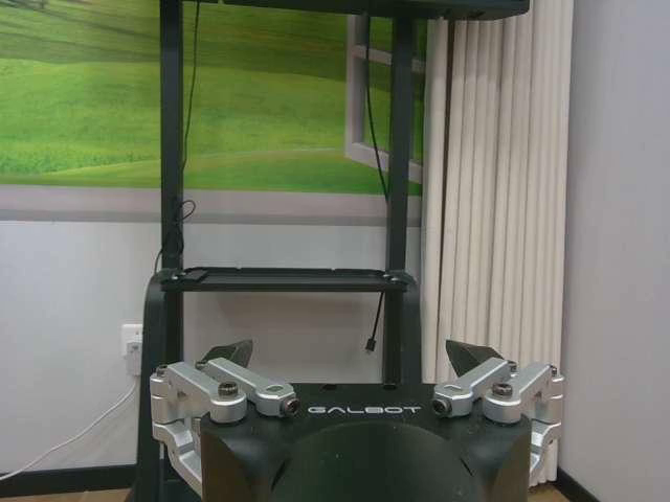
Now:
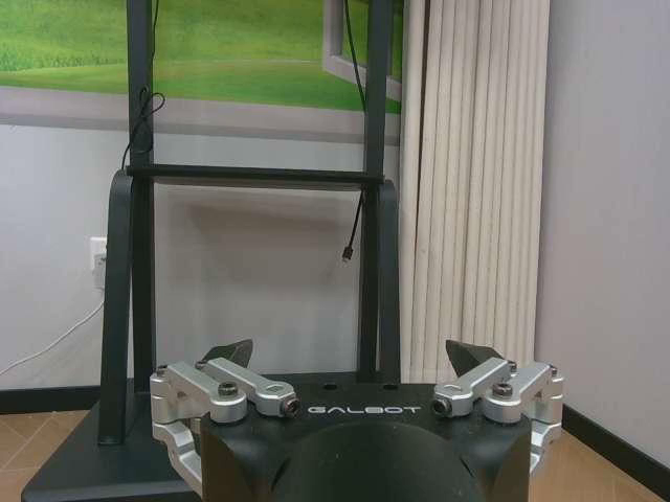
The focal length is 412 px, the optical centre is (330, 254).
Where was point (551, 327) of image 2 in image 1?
[575, 410]
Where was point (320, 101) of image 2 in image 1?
[343, 187]
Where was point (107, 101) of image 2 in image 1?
[140, 196]
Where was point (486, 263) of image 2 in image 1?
[508, 346]
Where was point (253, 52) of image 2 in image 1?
[278, 143]
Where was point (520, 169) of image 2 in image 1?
[542, 254]
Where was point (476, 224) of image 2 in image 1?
[498, 309]
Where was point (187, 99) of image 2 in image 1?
[215, 190]
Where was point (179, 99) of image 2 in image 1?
[206, 191]
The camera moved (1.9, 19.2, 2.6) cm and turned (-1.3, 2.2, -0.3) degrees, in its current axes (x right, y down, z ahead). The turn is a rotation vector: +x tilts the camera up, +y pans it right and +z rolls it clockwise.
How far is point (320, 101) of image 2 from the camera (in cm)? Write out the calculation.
Match in image 1: (343, 187)
Lens distortion: small
Corrected for the turn = (343, 187) rotated by (1.3, -2.2, 0.3) degrees = (328, 177)
Parallax in y = 177 - 101 = 76 px
Pixels from centre = 177 - 254 = -77 px
Depth = (focal length * move down - pixels from centre * move ahead) / parallax = (412 * 19.2 - (-77) * 2.6) / 76 = (7910.4 - (-200.2)) / 76 = 8110.6 / 76 = 106.7 cm
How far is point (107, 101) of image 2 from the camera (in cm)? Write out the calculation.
Match in image 1: (140, 196)
Lens distortion: small
Corrected for the turn = (140, 196) rotated by (1.3, -2.2, 0.3) degrees = (120, 184)
Parallax in y = 184 - 101 = 83 px
Pixels from centre = 184 - 254 = -70 px
Depth = (focal length * move down - pixels from centre * move ahead) / parallax = (412 * 19.2 - (-70) * 2.6) / 83 = (7910.4 - (-182)) / 83 = 8092.4 / 83 = 97.5 cm
